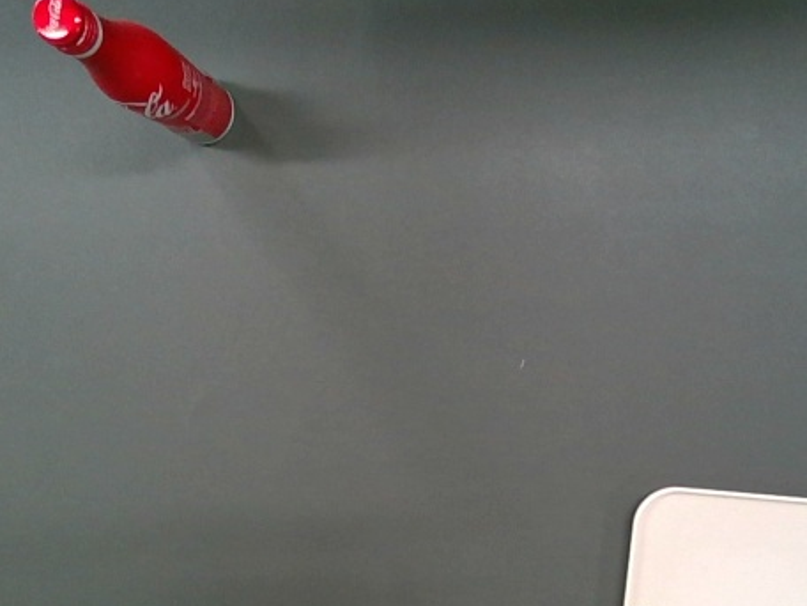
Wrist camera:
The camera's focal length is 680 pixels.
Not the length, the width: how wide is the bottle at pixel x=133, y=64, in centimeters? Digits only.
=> 5.0
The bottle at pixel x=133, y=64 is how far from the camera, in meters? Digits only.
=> 0.415
